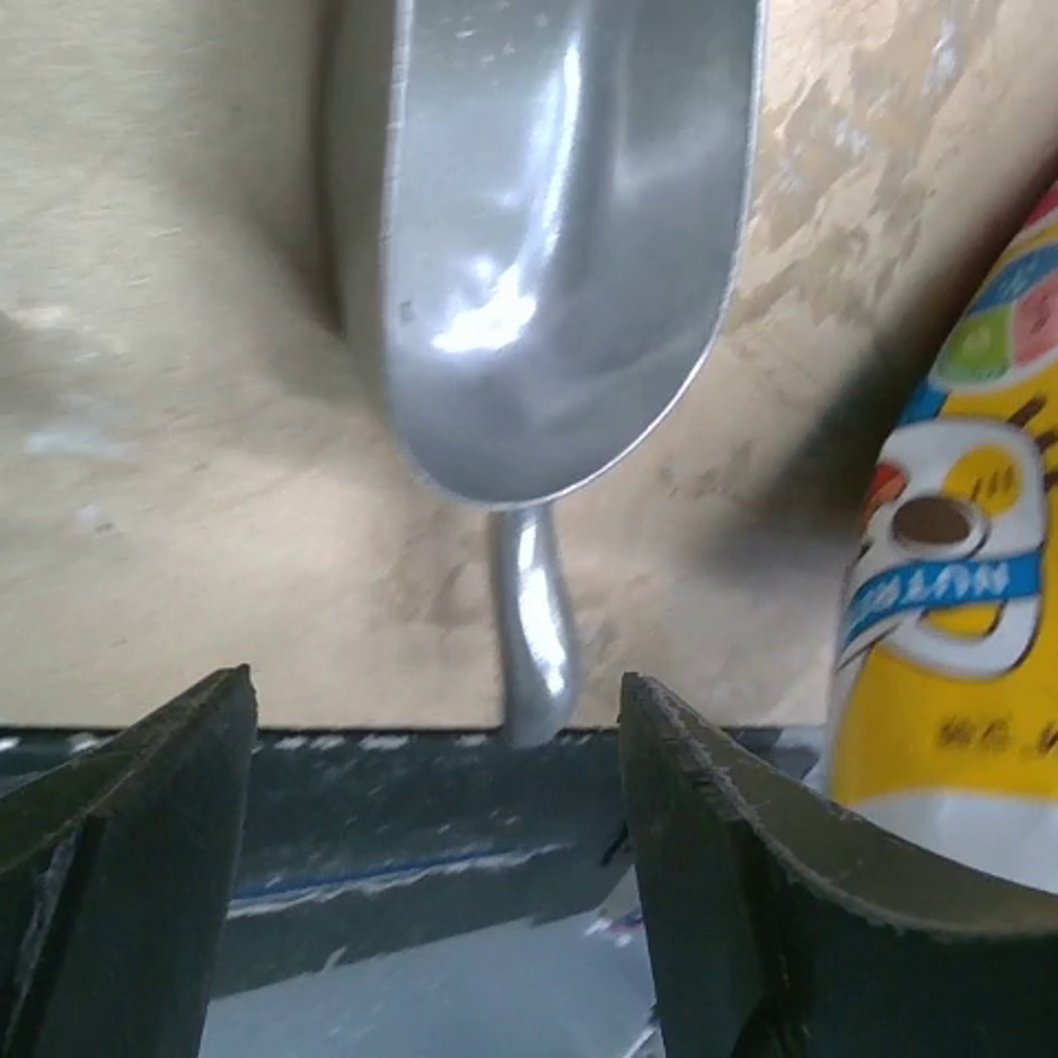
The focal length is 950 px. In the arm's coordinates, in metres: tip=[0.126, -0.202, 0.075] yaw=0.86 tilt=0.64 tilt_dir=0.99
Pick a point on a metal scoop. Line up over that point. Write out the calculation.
Metal scoop: pixel (538, 120)
Going straight down, the gripper lands at: (235, 459)
Gap right in the picture ≈ 0.071 m
Gap up in the picture ≈ 0.054 m
Picture right, in the arm's axes = (cos(yaw), sin(yaw)) = (cos(0.86), sin(0.86)) = (0.652, 0.758)
Picture up, in the arm's axes = (-sin(yaw), cos(yaw)) = (-0.758, 0.652)
Move = gap right · picture right + gap up · picture up = 0.071 · (0.652, 0.758) + 0.054 · (-0.758, 0.652) = (0.005, 0.089) m
Goal = tip + move = (0.126, -0.202) + (0.005, 0.089) = (0.131, -0.113) m
Length of the move = √(0.005² + 0.089²) = 0.089 m
Lined up before moving (within 0.02 m)? 0.089 ≥ 0.02, so no
